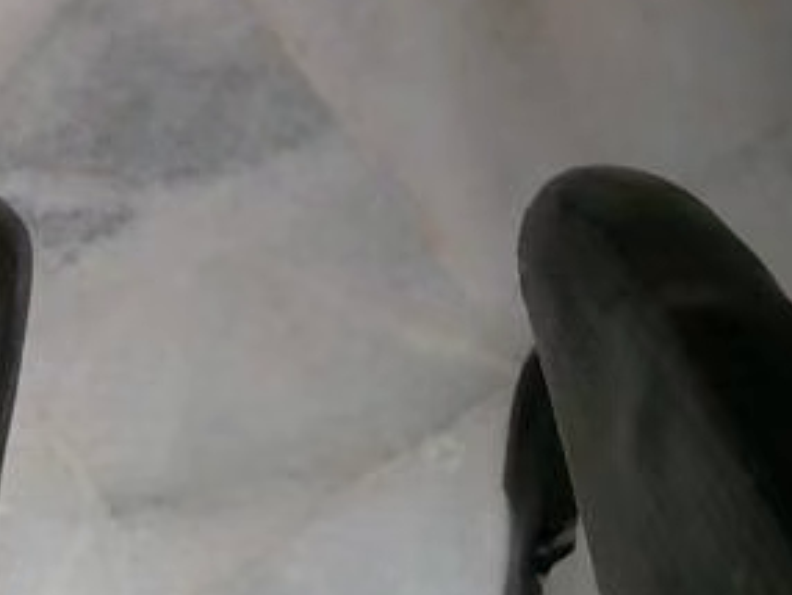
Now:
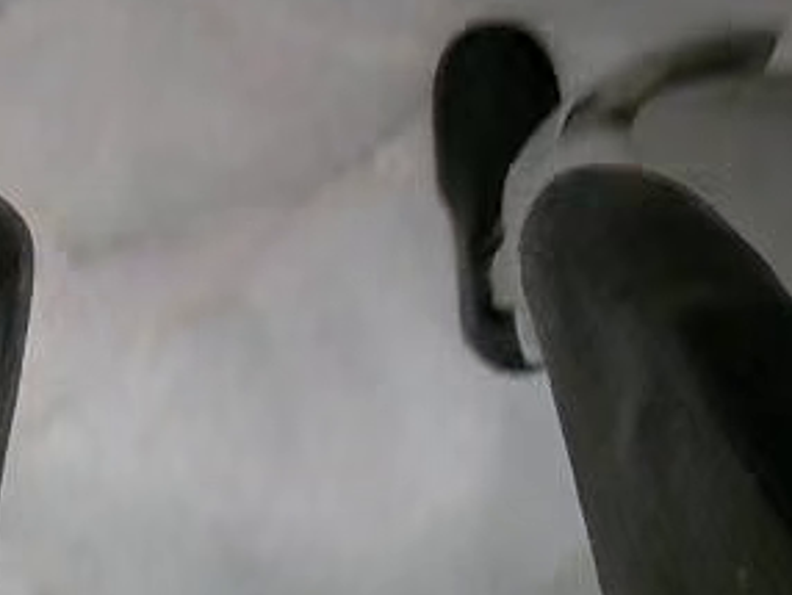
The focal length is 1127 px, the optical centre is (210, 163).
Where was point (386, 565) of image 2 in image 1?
out of view
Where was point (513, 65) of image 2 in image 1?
hidden
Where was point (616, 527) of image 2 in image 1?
on the gripper
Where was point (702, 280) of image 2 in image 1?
on the gripper
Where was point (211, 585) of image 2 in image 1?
out of view
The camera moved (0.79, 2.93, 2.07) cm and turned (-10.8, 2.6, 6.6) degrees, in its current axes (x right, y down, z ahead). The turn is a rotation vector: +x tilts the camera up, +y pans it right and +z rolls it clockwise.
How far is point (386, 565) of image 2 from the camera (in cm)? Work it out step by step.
Same point in image 1: out of view, so can't triangulate
Depth ≈ 65.2 cm
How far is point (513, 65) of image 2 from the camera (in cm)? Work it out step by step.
Same point in image 1: hidden, so can't triangulate
Depth ≈ 60.7 cm
